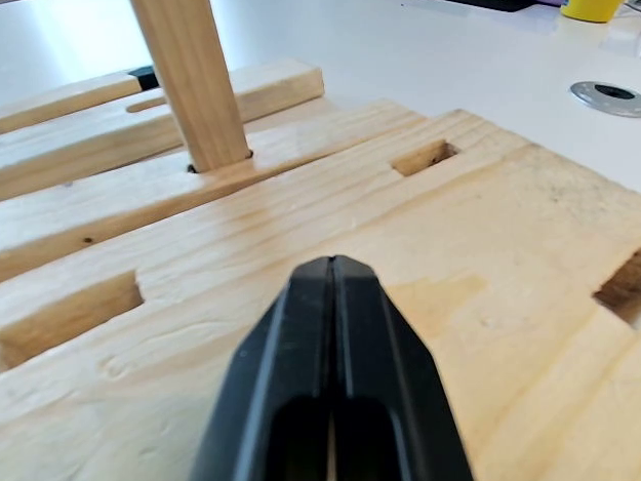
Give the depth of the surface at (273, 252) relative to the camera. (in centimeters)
10.4 cm or so.
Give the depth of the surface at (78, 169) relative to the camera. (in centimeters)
16.3 cm or so.
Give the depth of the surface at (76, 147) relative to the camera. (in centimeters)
15.8 cm or so.
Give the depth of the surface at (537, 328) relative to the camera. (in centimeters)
8.1 cm or so.
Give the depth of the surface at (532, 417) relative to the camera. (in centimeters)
6.6 cm or so.
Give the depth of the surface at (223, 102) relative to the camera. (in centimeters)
13.1 cm or so.
